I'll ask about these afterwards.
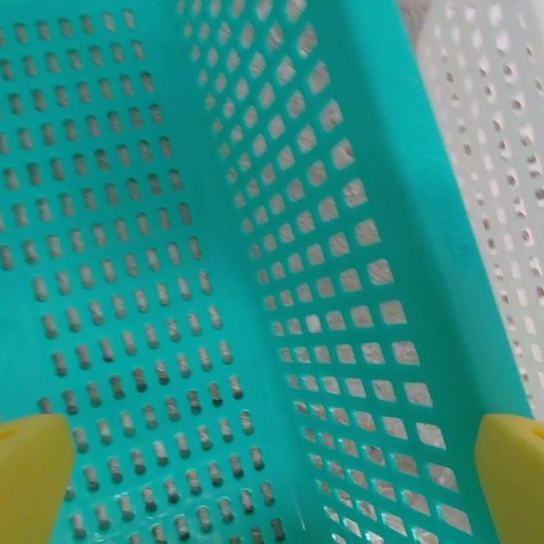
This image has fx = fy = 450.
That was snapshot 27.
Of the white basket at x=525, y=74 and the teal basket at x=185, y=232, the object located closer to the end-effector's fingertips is the teal basket.
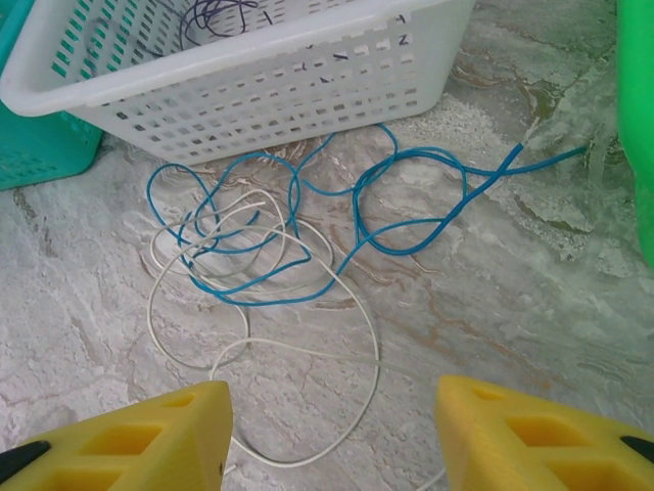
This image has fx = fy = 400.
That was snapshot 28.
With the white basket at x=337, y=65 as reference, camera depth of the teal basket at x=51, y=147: farther.
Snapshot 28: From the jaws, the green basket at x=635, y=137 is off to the right as seen in the photo.
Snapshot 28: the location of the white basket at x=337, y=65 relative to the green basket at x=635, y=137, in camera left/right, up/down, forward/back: 0.082 m left, 0.057 m up and 0.081 m forward
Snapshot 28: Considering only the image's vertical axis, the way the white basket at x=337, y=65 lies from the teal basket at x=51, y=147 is up.
